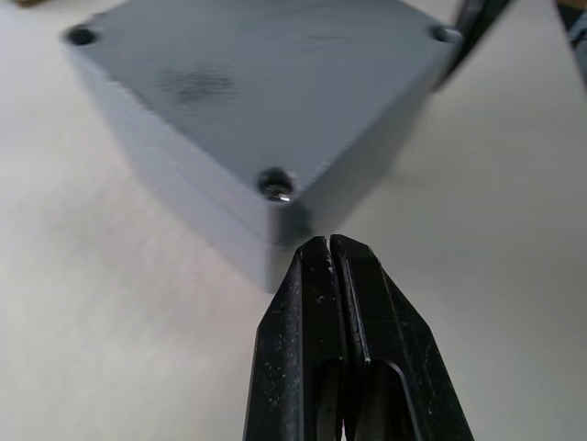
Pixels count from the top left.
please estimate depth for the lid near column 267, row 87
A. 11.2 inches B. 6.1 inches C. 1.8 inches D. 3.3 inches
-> D
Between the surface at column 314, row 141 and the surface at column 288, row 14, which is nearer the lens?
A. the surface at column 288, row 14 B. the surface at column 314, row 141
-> B
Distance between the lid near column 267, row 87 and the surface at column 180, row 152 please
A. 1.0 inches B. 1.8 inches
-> A
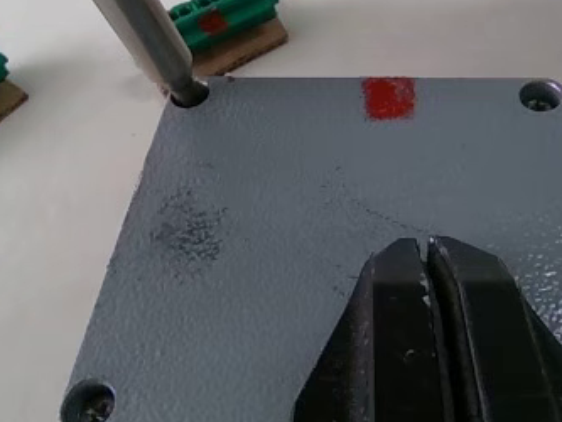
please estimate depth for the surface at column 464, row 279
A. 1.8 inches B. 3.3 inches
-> B
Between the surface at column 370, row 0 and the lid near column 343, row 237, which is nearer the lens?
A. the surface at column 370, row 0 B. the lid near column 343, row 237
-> B
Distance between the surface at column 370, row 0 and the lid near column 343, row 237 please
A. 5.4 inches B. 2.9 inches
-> A
